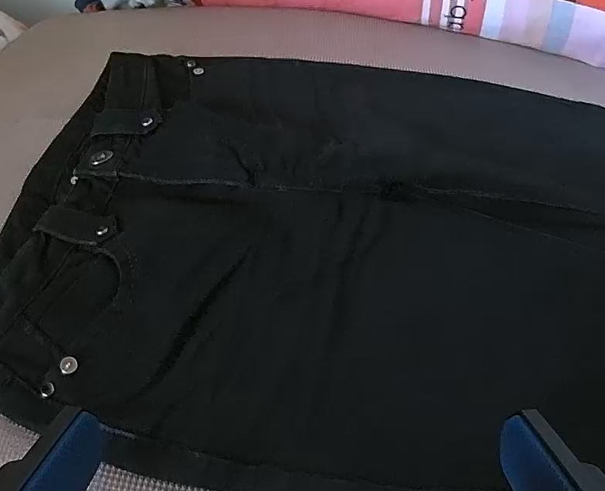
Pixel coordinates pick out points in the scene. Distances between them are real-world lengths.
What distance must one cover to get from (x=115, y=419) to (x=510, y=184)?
0.988 feet

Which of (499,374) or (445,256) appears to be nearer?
(499,374)

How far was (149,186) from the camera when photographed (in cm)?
31.6

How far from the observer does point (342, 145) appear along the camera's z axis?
1.101 feet

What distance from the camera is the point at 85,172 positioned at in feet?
1.066

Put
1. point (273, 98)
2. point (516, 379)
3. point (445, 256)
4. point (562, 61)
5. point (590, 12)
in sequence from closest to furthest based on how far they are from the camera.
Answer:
1. point (516, 379)
2. point (445, 256)
3. point (273, 98)
4. point (590, 12)
5. point (562, 61)

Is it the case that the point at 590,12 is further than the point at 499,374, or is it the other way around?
the point at 590,12

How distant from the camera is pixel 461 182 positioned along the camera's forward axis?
0.314m

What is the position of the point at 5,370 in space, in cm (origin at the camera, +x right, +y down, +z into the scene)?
(-16.8, 6.8, 22.5)

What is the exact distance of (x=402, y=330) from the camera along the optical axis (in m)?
0.259

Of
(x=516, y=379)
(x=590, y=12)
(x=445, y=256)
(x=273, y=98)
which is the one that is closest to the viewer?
(x=516, y=379)

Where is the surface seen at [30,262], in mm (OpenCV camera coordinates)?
(-174, 8, 271)

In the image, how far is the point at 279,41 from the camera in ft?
1.601

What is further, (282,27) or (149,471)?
(282,27)

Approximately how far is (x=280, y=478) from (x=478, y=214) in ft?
0.711

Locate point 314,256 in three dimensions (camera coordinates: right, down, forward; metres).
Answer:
(0.007, 0.007, 0.285)

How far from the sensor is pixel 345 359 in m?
0.247

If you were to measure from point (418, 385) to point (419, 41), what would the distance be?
41.5 cm

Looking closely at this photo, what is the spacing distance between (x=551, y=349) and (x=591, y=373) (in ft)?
0.101

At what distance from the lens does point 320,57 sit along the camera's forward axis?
46.6 cm

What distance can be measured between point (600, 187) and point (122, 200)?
0.378 metres

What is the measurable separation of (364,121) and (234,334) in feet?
0.625

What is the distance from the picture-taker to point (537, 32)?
0.494 meters
